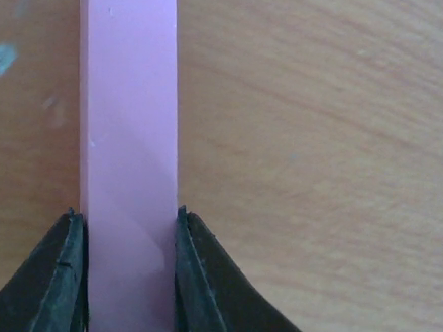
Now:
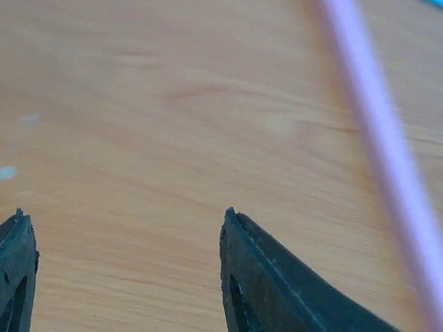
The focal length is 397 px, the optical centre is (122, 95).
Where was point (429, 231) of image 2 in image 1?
out of view
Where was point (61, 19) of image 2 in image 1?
out of view
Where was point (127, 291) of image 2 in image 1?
hidden
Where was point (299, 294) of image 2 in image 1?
on the gripper
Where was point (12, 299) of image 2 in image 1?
on the gripper
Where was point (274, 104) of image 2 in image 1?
out of view
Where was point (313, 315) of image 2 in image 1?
on the gripper
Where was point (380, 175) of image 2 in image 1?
out of view
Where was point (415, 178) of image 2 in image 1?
out of view
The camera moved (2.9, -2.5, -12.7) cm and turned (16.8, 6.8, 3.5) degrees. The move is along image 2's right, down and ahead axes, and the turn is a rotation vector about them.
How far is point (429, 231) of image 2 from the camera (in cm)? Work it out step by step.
Same point in image 1: out of view, so can't triangulate
Depth by eye ~ 30.7 cm
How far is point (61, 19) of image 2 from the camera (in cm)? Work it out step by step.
Same point in image 1: out of view, so can't triangulate
Depth by eye ~ 27.0 cm
